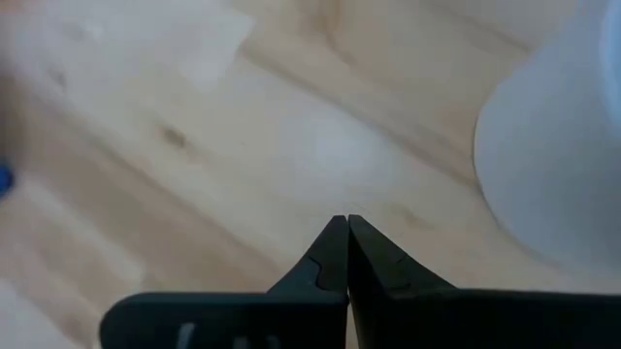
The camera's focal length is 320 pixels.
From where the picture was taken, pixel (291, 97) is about 15 centimetres away.
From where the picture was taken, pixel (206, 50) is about 16 centimetres away.
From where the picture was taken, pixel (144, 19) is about 17 centimetres away.
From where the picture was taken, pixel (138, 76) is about 16 centimetres away.
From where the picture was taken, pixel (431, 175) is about 14 centimetres away.
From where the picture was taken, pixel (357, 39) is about 15 centimetres away.
